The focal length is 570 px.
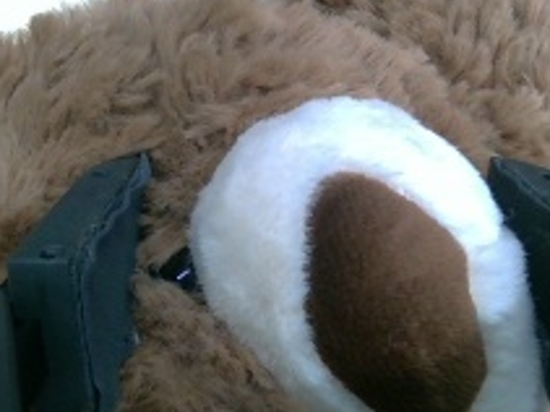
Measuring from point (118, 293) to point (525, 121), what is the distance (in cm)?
10.4

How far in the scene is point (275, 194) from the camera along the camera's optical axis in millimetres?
92

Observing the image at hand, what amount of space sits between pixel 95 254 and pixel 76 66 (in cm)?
5.4

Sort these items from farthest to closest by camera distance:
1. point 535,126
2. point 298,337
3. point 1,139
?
point 535,126 > point 1,139 > point 298,337

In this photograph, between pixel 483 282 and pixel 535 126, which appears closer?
pixel 483 282

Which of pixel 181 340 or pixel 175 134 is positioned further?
pixel 175 134

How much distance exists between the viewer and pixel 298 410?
0.087m

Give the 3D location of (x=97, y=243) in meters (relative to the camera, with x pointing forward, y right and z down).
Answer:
(0.078, -0.024, 0.005)

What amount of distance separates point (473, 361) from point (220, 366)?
3.8 centimetres

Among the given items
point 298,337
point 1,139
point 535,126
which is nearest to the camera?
point 298,337

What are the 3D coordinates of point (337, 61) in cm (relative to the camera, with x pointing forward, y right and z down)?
(12.1, 1.3, -3.1)

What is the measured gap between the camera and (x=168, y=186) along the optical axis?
0.354 ft

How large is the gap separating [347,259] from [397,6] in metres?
0.083

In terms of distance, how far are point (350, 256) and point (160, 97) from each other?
53 millimetres

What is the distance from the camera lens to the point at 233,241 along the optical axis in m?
0.093

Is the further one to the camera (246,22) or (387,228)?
(246,22)

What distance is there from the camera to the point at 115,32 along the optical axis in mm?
118

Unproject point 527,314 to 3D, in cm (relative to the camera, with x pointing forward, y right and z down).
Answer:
(8.8, 3.9, 1.7)

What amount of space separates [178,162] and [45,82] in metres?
0.033

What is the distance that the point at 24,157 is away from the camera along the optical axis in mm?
104

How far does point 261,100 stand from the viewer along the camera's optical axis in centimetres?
11.3

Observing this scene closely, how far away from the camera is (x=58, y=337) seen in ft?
0.240

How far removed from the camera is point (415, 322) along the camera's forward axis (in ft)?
0.271
